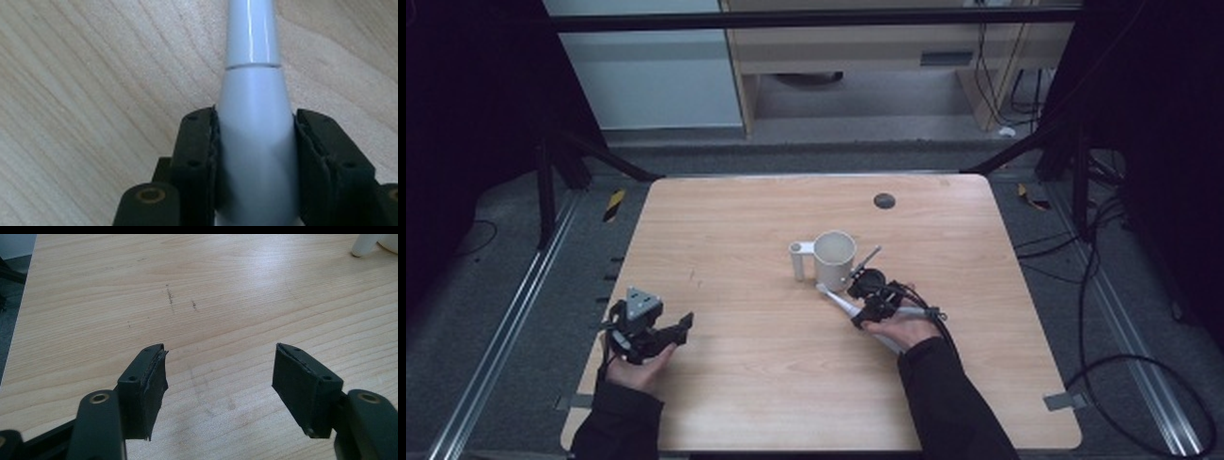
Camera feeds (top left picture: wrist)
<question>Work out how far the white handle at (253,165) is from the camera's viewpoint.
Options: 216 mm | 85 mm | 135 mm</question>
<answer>85 mm</answer>
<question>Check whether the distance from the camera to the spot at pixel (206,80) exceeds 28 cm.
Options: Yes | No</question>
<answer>No</answer>
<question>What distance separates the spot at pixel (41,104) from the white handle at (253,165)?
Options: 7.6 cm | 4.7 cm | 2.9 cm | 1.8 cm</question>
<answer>7.6 cm</answer>
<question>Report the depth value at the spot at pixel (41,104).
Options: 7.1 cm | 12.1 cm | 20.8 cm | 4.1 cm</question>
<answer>12.1 cm</answer>
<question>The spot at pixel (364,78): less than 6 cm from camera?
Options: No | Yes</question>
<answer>No</answer>
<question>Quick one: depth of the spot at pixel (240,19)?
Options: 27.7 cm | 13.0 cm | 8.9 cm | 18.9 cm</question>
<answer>8.9 cm</answer>
